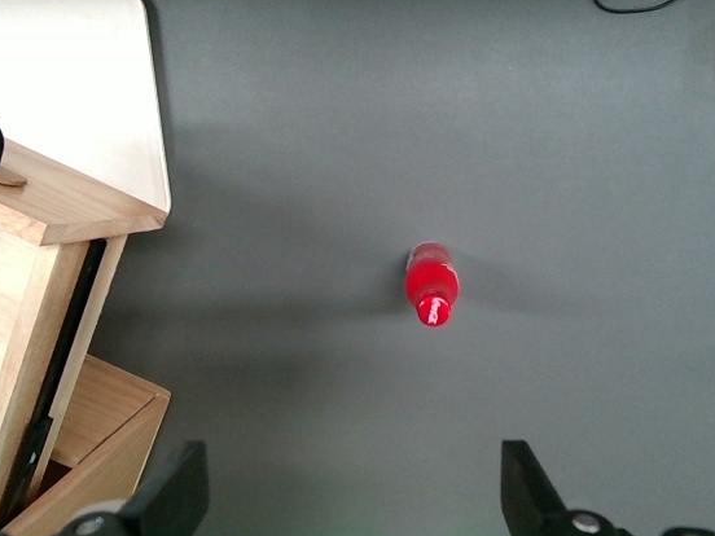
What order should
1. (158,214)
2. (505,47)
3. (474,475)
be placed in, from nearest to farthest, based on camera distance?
(158,214), (505,47), (474,475)

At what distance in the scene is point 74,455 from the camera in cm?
50.4

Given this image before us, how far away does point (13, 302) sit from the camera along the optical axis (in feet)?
1.148

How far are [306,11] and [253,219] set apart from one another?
23.7 centimetres

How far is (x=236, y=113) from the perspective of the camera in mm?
575

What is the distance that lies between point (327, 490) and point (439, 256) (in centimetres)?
37.1

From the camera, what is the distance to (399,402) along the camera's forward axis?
631mm

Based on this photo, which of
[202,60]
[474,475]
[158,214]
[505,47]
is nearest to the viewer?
[158,214]

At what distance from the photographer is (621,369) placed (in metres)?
0.591

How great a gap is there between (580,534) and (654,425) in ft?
2.061

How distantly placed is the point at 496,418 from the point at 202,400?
0.383 m

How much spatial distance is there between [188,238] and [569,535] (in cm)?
58.6

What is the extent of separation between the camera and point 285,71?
1.834ft

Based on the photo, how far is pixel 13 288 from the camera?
347mm

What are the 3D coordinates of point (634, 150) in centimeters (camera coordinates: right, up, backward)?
(30.5, 12.9, -53.6)

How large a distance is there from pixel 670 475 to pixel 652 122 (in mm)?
443

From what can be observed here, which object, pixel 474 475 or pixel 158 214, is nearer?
pixel 158 214

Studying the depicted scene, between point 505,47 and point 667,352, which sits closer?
point 505,47

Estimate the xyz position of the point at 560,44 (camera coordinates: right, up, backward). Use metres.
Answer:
(0.215, 0.237, -0.522)

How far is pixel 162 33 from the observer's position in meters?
0.565

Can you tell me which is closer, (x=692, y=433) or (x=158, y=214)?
(x=158, y=214)

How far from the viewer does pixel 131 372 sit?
2.180ft

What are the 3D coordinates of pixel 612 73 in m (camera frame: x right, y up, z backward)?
(0.272, 0.209, -0.522)
